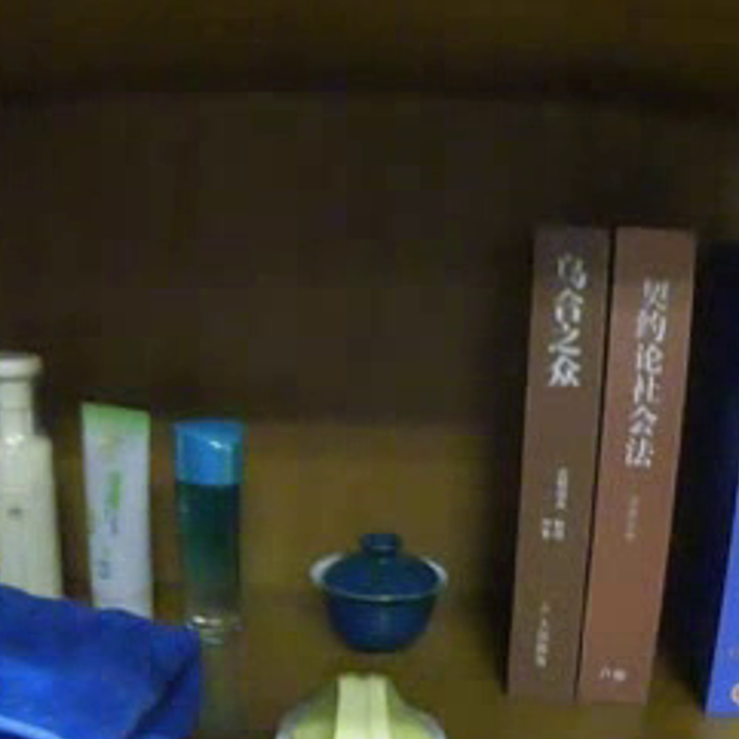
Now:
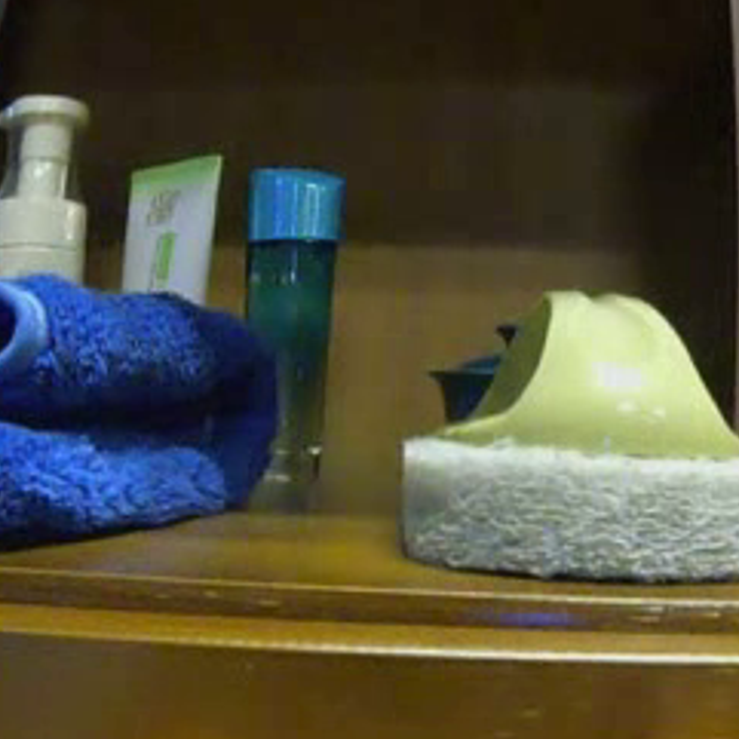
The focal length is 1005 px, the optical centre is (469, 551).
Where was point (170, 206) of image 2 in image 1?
[114, 447]
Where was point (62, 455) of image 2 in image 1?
out of view
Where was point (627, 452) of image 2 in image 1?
out of view
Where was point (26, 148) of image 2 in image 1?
out of view
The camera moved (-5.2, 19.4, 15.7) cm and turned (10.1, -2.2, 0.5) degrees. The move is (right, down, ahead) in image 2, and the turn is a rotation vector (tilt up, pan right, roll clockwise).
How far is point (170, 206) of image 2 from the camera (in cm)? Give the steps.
Match in image 1: (114, 447)
Lens distortion: too large to triangulate
Estimated depth ≈ 38.5 cm
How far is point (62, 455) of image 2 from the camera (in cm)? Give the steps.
Match in image 1: out of view, so can't triangulate
Estimated depth ≈ 17.5 cm
